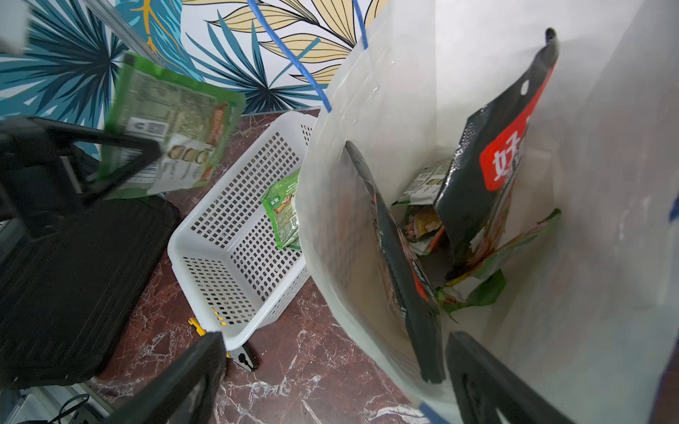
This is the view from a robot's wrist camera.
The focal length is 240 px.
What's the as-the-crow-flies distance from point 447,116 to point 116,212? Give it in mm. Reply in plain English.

~648 mm

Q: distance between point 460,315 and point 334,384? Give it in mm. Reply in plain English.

Just about 199 mm.

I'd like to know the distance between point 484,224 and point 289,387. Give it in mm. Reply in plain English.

approx 346 mm

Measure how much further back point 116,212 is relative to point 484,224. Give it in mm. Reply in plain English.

Approximately 277 mm.

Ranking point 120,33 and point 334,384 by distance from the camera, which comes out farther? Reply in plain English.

Point 120,33, it's more distant.

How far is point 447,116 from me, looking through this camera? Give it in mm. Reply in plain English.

About 348 mm from the camera.

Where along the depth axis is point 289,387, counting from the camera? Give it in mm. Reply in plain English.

Its depth is about 360 mm.

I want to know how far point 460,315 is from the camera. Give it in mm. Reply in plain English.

It's 325 mm away.

